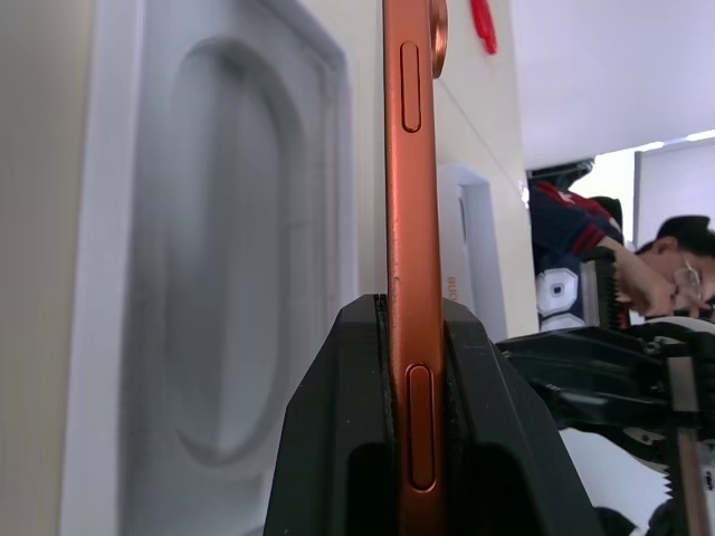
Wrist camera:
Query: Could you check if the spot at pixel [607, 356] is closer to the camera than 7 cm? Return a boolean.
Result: False
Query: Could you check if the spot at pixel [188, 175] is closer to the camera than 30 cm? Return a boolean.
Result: True
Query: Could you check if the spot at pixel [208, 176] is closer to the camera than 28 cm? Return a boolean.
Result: True
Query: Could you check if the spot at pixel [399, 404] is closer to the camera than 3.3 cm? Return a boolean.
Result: False
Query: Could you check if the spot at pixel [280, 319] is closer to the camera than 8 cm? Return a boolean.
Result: False
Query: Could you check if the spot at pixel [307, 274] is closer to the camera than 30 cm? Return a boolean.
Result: True
